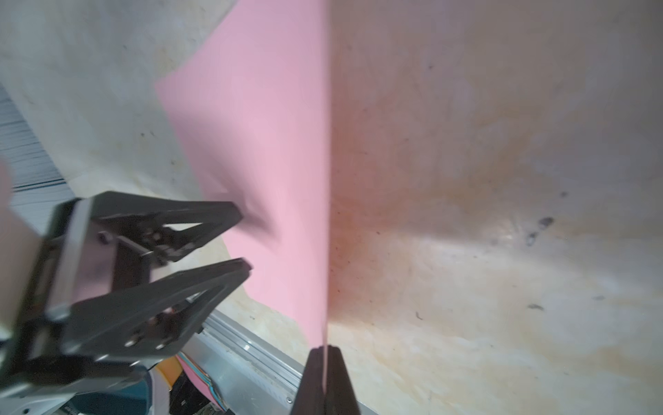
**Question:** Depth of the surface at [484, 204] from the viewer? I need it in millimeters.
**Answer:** Roughly 88 millimeters

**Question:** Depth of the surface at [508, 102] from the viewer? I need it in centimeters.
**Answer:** Roughly 7.1 centimeters

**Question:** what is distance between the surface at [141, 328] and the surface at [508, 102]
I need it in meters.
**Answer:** Roughly 0.184 meters

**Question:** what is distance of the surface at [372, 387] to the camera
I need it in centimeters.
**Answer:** Roughly 20.1 centimeters

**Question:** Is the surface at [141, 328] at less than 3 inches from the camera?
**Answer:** No

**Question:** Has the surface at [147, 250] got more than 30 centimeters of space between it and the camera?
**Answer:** No

